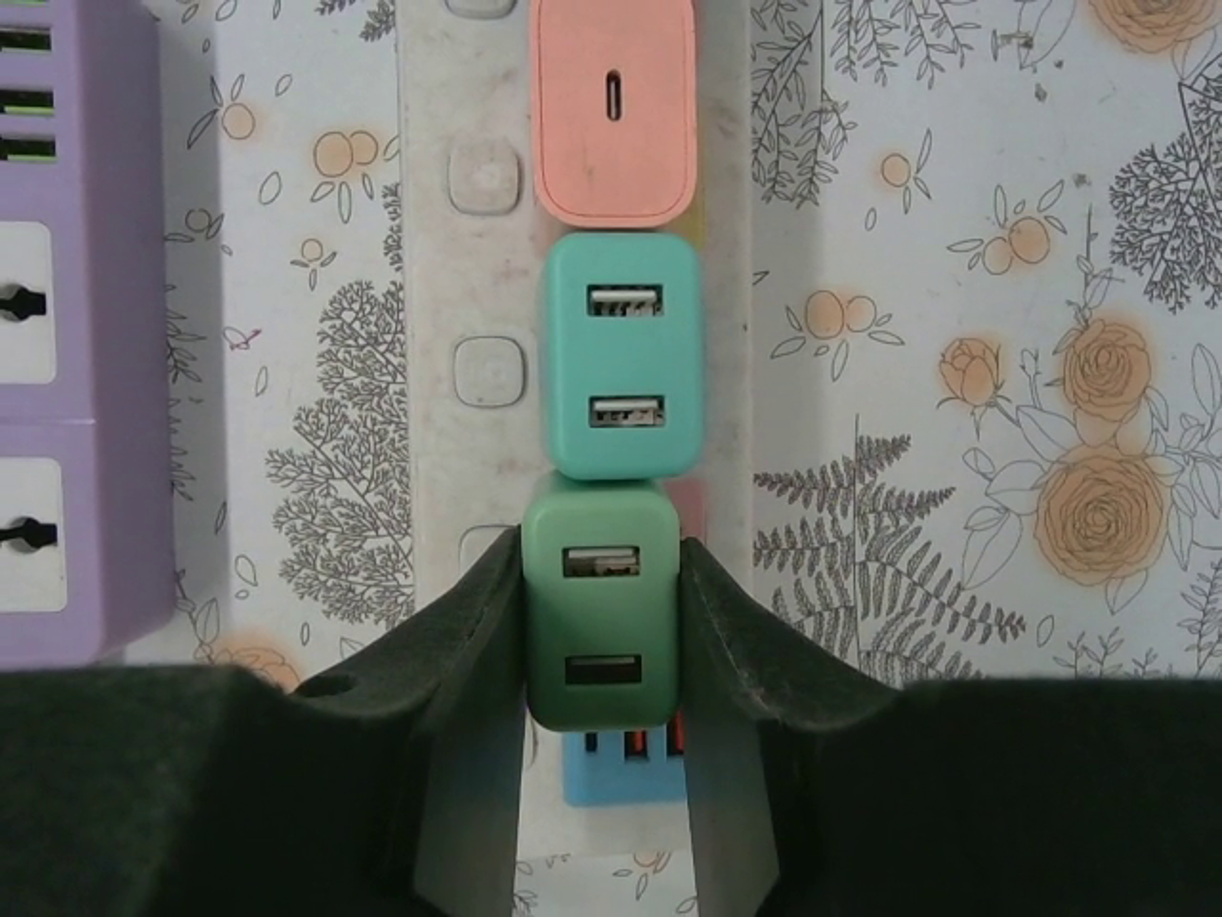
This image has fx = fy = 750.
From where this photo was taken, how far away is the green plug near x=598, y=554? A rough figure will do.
About 12 centimeters
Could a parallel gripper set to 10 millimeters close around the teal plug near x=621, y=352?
No
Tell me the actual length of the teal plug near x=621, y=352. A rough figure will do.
About 4 centimeters
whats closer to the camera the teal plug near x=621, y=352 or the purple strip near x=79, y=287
The teal plug
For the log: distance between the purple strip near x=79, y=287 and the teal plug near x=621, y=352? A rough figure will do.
About 12 centimeters
